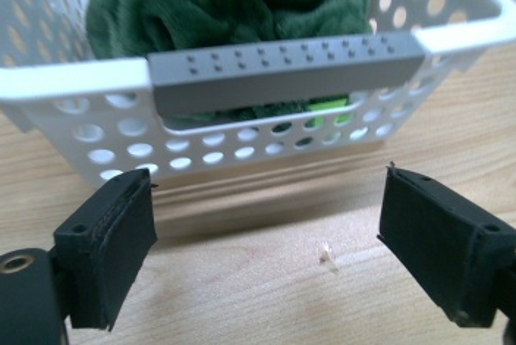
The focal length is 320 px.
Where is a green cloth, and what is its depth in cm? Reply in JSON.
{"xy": [139, 24], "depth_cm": 12.7}
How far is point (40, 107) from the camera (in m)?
0.087
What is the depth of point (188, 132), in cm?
11.8
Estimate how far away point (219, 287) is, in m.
0.128
